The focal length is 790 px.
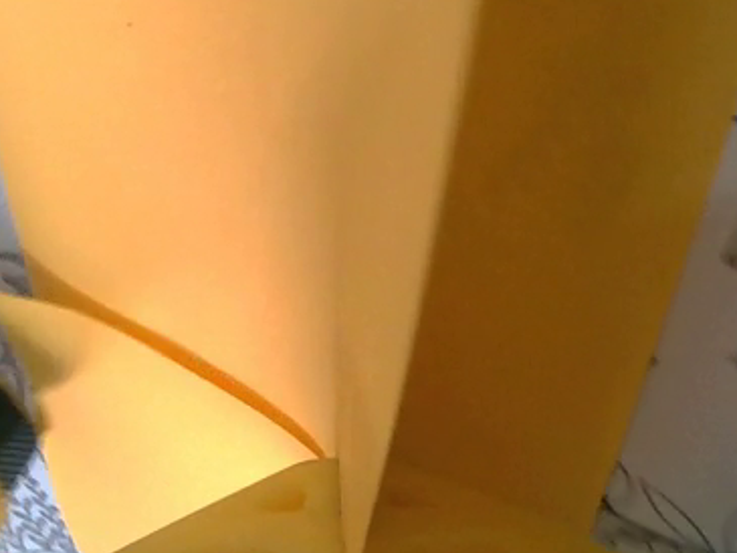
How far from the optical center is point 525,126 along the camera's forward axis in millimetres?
60

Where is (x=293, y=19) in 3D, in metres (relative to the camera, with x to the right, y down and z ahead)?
(-0.007, -0.023, 0.068)

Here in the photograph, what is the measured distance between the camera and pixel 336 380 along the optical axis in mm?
91

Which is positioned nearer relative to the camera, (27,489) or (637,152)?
(637,152)

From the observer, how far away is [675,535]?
7.5 centimetres

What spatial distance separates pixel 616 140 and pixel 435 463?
0.136ft

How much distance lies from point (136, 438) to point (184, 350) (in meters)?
0.032

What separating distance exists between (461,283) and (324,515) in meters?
0.026

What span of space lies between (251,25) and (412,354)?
0.035m

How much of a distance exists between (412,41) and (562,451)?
0.040 metres

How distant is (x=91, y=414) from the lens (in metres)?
0.140

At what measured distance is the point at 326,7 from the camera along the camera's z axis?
0.215ft

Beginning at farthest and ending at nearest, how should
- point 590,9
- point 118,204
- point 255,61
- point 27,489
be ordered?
point 27,489 > point 118,204 > point 255,61 > point 590,9

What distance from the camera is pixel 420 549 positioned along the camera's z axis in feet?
0.238

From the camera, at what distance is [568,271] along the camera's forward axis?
6.5 cm

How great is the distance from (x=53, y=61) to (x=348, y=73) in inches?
1.89

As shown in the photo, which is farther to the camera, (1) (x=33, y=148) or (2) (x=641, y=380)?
(1) (x=33, y=148)

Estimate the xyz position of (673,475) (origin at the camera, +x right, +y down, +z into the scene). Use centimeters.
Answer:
(2.6, 1.7, 7.1)

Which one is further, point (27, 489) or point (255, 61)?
point (27, 489)

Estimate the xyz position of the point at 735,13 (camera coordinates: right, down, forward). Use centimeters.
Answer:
(2.3, -1.6, 4.8)

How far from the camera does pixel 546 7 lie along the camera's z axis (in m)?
0.055

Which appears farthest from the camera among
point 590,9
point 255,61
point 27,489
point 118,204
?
point 27,489

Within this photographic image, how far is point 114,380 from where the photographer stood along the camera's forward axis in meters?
0.128
